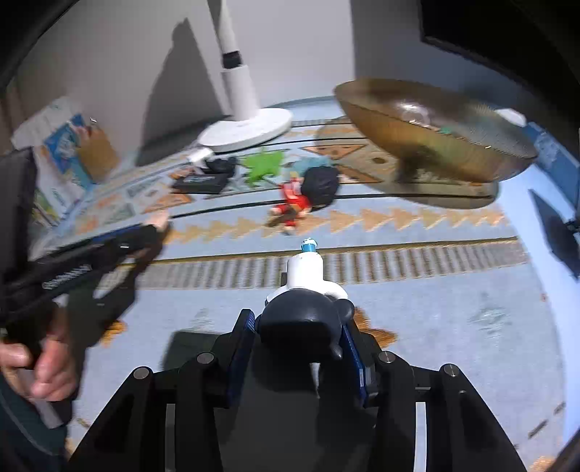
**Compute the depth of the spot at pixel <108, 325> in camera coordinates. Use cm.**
Approx. 14.3cm

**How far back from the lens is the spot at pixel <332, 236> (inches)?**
Approx. 6.5in

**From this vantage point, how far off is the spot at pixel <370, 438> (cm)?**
Approx. 8.2cm

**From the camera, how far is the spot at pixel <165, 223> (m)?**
Approx. 0.178m

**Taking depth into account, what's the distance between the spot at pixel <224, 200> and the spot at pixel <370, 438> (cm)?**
Approx. 22.8cm

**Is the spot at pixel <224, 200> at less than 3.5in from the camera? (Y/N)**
N

